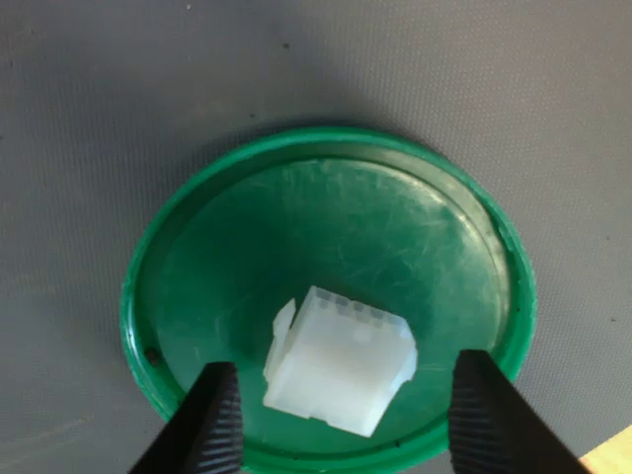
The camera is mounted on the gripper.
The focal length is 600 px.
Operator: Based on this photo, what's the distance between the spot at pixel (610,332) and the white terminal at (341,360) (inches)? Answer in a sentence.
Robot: Measured in 3D, the distance from the spot at pixel (610,332) to the white terminal at (341,360) is 2.6 inches.
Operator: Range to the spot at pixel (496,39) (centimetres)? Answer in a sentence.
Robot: The estimated depth of the spot at pixel (496,39) from the camera is 11.1 centimetres.
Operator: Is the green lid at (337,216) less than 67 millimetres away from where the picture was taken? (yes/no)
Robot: no
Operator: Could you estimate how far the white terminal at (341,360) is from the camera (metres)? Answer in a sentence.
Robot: The white terminal at (341,360) has a depth from the camera of 0.123 metres.
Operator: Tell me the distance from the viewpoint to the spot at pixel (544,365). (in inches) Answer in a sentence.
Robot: In camera coordinates, the spot at pixel (544,365) has a depth of 5.7 inches.
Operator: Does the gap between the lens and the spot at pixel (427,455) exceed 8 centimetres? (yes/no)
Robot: yes
